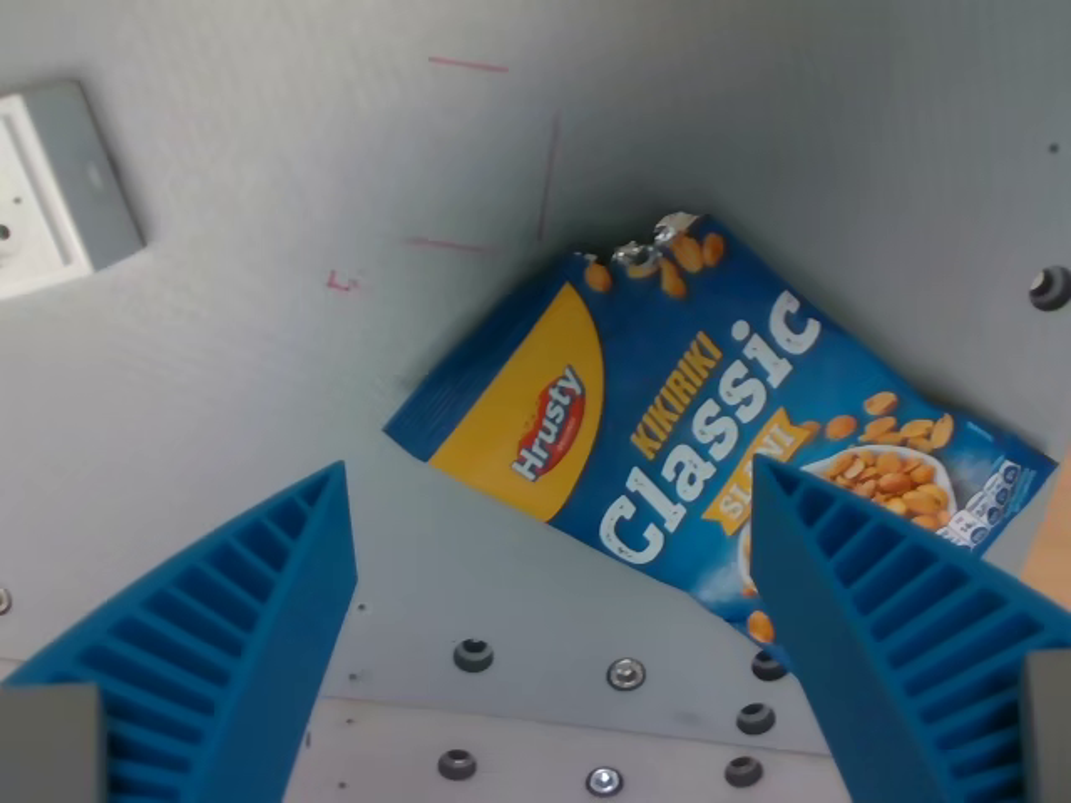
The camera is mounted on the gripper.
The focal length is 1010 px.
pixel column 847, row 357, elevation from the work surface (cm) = 4.6
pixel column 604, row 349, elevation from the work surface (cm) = 3.2
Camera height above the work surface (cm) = 38.9
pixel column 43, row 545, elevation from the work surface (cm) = 0.0
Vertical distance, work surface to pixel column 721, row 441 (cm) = 3.6
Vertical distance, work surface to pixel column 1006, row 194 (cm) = 0.0
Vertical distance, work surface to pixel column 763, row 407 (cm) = 3.9
